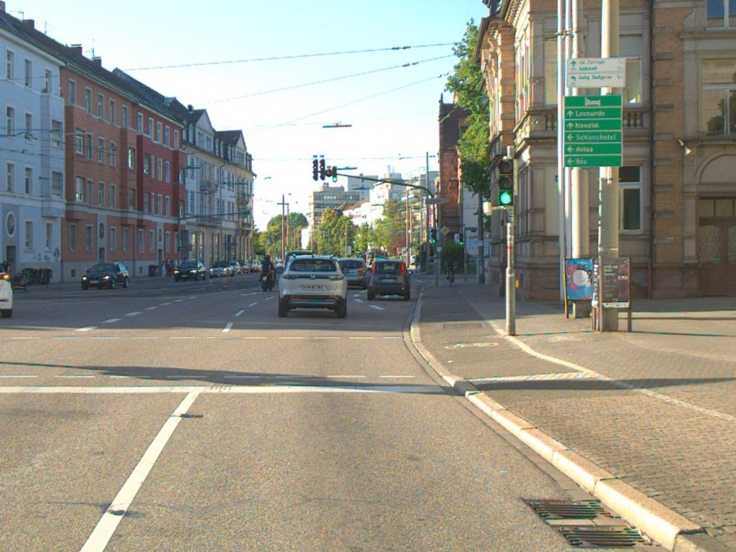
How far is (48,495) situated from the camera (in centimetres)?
639

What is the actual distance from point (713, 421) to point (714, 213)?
85.0 feet

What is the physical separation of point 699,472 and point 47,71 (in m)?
68.1

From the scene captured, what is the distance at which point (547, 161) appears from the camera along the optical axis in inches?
1336

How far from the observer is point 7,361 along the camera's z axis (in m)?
13.9

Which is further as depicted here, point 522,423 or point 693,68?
point 693,68

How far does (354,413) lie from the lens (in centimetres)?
1014

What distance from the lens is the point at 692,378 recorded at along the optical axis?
11.9 metres

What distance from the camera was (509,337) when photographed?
18.3 m

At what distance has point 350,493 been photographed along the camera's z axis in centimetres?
675

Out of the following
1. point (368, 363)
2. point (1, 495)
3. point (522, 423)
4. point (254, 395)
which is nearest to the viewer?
point (1, 495)

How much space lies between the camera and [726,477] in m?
7.03

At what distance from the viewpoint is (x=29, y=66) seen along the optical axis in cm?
6600

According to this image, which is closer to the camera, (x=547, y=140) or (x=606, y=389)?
(x=606, y=389)

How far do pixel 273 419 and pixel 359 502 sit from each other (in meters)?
3.20

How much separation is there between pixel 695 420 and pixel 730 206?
2610 centimetres

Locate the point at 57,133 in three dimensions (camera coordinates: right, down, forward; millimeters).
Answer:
(-21552, -9430, 69369)

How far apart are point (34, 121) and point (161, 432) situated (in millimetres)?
62176

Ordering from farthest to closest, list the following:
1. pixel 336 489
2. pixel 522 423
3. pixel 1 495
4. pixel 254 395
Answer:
pixel 254 395
pixel 522 423
pixel 336 489
pixel 1 495

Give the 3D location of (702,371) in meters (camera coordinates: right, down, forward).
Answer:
(3.93, 1.07, 12.40)

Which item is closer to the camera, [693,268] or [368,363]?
[368,363]

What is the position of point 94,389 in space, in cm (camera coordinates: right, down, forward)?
(-307, 122, 1128)

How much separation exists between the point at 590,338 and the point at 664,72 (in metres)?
18.5
